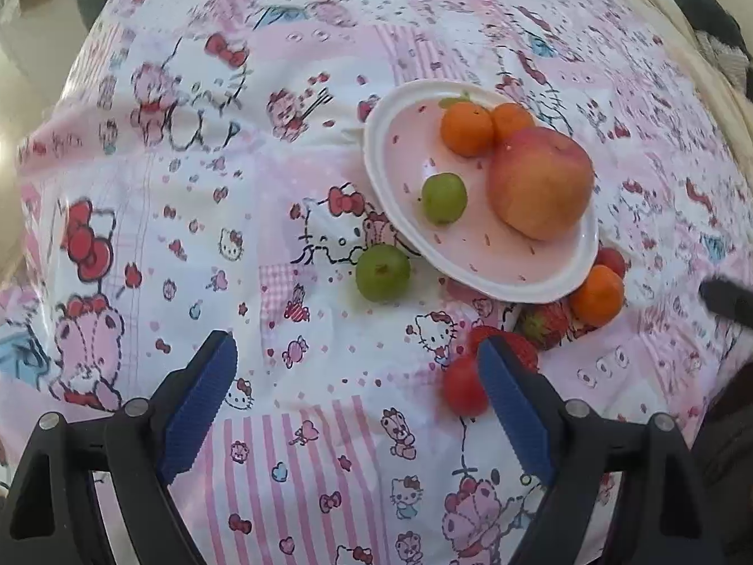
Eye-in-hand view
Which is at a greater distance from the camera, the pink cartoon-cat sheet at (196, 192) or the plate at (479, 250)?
The plate is deeper.
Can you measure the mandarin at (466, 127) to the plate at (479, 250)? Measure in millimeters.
Roughly 94 millimeters.
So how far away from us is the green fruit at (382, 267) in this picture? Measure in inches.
The camera is 7.3 inches from the green fruit at (382, 267).
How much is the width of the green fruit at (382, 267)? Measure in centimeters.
roughly 2.9 centimeters
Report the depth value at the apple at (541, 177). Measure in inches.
About 7.6 inches from the camera.
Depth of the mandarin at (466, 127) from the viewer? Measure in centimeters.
24.1 centimeters from the camera.
